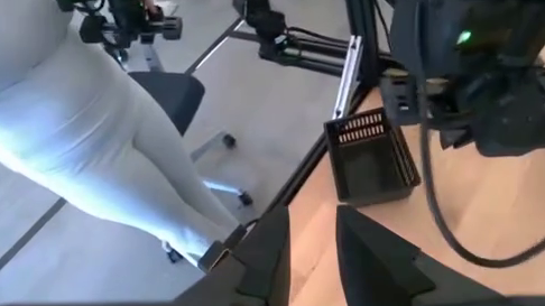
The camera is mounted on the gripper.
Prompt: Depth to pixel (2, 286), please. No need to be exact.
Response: The depth is 175 centimeters.

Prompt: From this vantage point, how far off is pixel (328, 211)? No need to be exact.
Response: Roughly 57 centimeters.

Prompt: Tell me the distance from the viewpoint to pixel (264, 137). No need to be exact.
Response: Looks like 187 centimeters.

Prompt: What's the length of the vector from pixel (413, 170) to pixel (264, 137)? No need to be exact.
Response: Straight line: 138 centimeters.

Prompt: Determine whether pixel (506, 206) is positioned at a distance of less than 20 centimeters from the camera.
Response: no

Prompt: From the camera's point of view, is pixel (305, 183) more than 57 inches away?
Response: no

